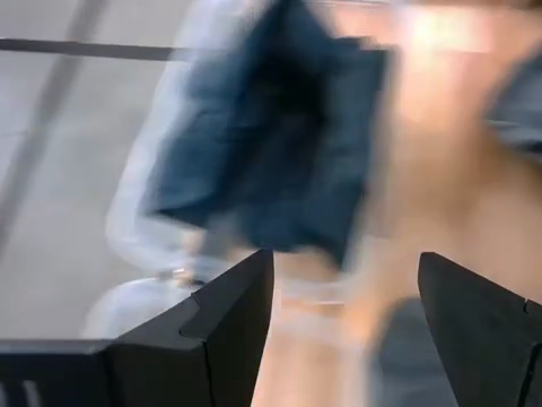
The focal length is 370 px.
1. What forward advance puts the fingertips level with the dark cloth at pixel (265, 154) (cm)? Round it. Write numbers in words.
Seventeen centimetres.
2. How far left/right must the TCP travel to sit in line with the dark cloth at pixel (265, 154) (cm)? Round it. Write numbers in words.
Five centimetres left.
